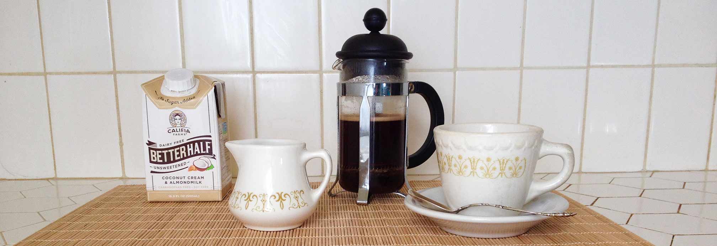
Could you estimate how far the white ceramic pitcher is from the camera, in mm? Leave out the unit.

435

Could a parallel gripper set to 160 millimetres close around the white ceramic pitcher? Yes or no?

Yes.

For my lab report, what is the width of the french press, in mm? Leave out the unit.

113

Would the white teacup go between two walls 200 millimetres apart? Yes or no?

Yes.

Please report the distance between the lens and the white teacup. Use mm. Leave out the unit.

417

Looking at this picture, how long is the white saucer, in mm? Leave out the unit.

139

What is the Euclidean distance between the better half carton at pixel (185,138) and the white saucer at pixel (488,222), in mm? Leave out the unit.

327

